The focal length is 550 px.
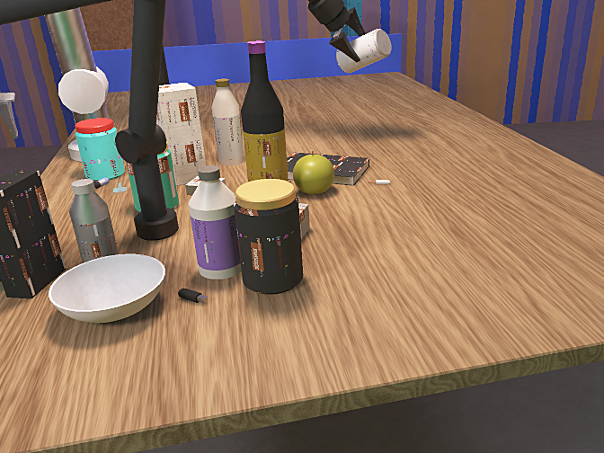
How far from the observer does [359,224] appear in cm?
96.9

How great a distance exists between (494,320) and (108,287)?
540 millimetres

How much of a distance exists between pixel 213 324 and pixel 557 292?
18.52 inches

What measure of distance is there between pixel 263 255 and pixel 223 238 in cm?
8.5

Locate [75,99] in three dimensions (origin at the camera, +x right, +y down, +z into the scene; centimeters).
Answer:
(-52.0, -29.4, 130.0)

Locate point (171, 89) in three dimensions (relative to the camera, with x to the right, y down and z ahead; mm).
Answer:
(-262, -275, 1120)

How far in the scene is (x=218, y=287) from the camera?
805mm

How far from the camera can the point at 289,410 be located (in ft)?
1.937

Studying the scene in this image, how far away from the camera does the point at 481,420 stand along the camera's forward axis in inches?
55.18

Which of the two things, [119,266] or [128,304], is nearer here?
[128,304]

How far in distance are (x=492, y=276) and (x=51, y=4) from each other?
751mm

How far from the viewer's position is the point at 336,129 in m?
1.522

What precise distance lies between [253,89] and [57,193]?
19.99 inches

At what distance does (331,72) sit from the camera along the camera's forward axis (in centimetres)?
223.1

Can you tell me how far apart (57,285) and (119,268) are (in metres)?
0.088

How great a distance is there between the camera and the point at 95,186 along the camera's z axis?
3.888ft

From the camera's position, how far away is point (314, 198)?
1.088 metres

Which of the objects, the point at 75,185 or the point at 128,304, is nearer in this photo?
the point at 128,304

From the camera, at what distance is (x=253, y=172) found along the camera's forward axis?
1012mm

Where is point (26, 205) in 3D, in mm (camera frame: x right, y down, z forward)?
(-382, -29, 788)
